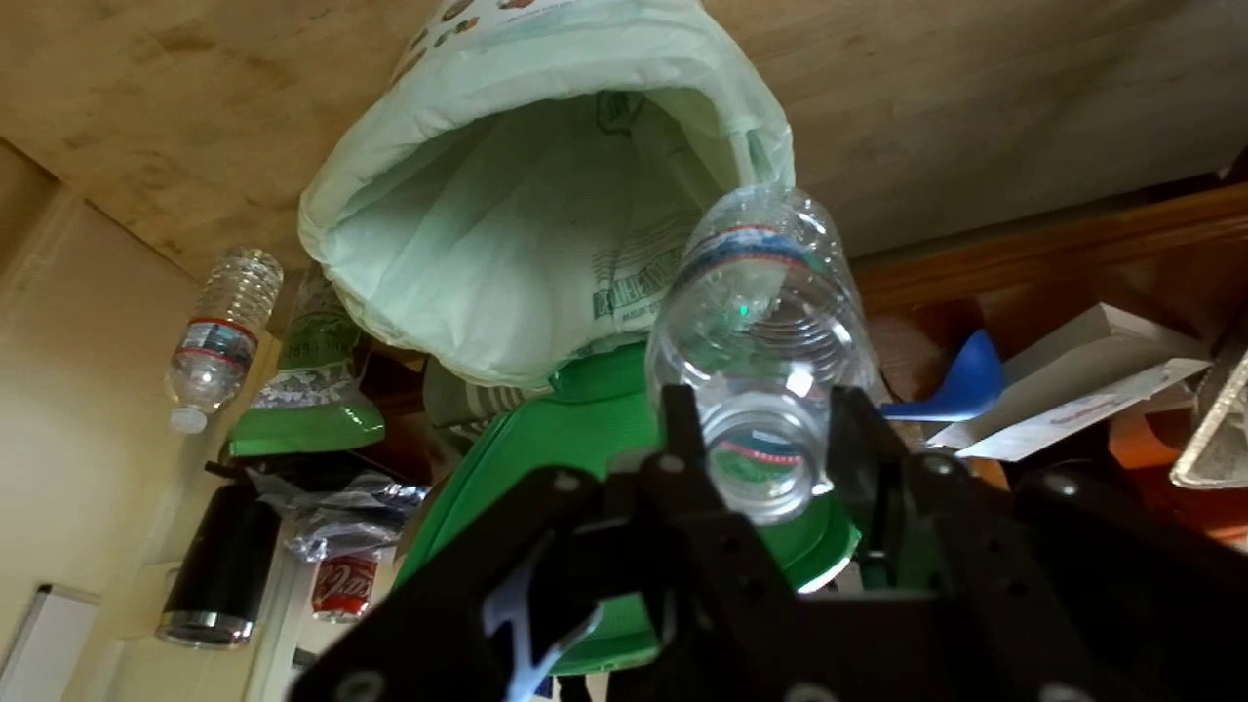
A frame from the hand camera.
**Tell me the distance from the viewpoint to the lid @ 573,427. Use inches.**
18.8 in

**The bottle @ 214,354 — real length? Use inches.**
7.8 in

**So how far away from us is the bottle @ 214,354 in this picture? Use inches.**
25.7 in

